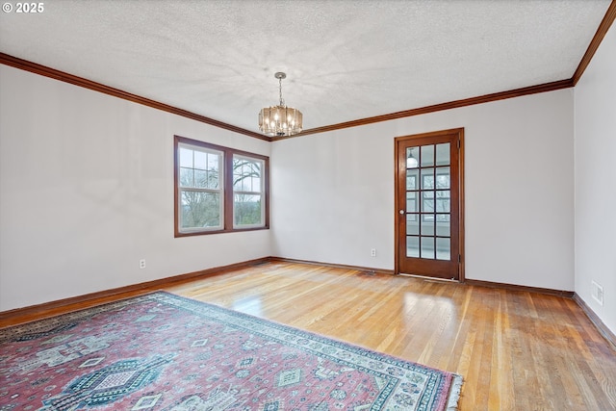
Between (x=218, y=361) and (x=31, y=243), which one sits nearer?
(x=218, y=361)

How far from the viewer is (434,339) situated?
2371 mm

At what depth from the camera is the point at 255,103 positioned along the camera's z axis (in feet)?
13.5

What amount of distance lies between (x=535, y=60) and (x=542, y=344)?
2685 millimetres

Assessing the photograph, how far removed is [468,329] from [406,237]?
2.08 meters

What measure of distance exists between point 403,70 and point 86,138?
3.71 metres

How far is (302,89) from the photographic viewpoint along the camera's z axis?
12.0 feet

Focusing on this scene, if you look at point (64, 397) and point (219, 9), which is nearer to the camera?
point (64, 397)

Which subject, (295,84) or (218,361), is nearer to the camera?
(218,361)

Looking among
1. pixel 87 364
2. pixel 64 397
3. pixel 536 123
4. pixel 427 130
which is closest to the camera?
pixel 64 397

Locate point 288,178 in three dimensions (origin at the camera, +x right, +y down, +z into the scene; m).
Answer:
(-0.40, -0.54, 5.82)

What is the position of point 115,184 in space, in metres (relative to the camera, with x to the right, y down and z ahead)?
(-2.43, -0.27, 3.66)

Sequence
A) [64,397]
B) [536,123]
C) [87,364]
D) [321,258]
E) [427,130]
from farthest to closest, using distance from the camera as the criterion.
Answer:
[321,258]
[427,130]
[536,123]
[87,364]
[64,397]

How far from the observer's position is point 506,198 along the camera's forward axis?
380cm

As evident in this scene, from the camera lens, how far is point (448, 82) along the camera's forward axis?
3.47m

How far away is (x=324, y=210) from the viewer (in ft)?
17.7

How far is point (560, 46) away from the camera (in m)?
2.70

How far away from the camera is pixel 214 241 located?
4859 mm

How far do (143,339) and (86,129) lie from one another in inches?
101

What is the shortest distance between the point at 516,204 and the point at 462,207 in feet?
2.02

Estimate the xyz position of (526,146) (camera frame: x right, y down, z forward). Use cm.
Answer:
(276, -74, 368)

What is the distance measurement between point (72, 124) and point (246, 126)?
2.56 m

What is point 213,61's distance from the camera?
293cm
